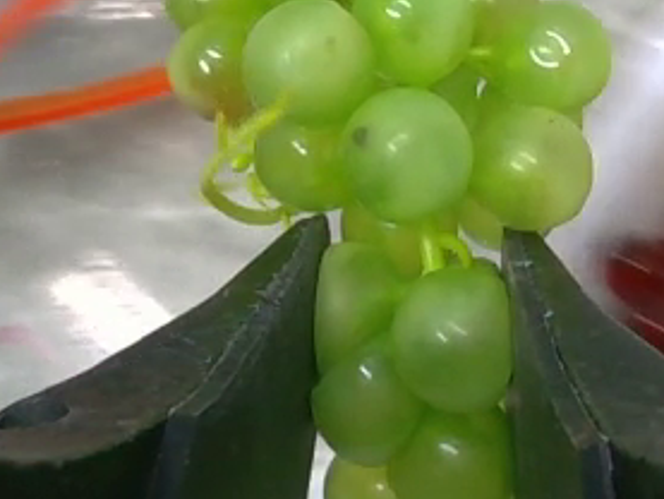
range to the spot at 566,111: 15 centimeters.
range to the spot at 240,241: 34 centimeters.
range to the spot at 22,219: 34 centimeters.
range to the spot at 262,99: 15 centimeters.
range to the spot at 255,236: 33 centimeters.
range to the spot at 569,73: 15 centimeters.
